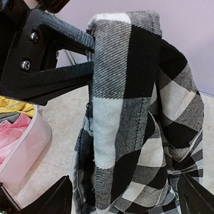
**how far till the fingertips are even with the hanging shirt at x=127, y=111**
~0.8 cm

